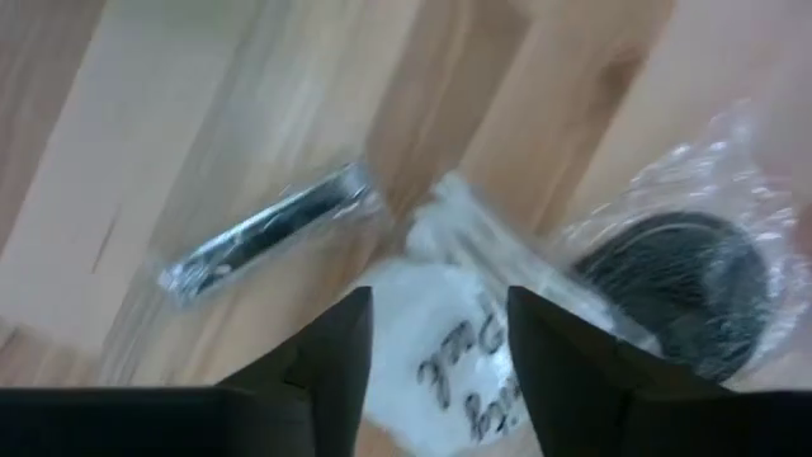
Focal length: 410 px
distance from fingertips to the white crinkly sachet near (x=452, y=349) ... 0.03 metres
